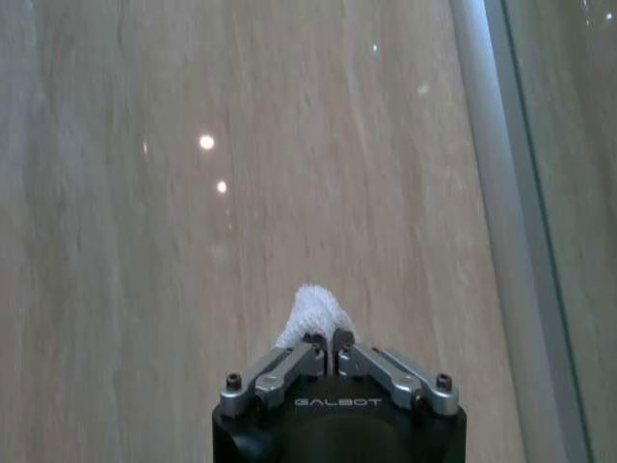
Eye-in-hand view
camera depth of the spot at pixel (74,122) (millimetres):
261
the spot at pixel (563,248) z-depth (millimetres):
276
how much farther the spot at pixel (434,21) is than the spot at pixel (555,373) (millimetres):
74
